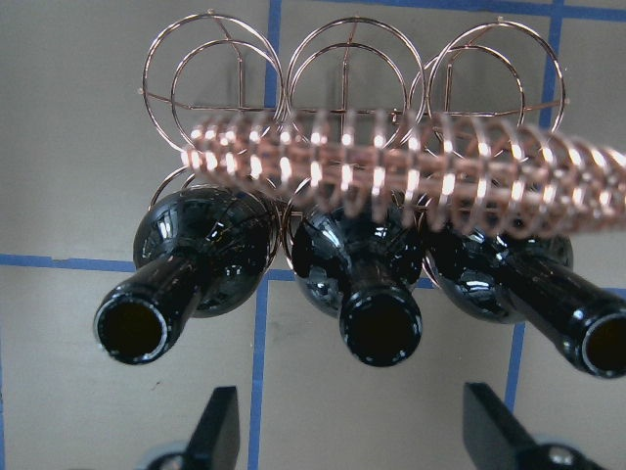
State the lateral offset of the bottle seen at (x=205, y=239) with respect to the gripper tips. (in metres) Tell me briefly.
0.064 m left or so.
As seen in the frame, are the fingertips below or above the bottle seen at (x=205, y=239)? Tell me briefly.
The fingertips appear below the bottle seen at (x=205, y=239) in the frame.
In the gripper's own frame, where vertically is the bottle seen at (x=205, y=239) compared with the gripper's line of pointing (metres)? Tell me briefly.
Just 0.052 m up.
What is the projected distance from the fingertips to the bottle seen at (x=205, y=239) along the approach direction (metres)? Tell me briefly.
Estimated 0.059 m.
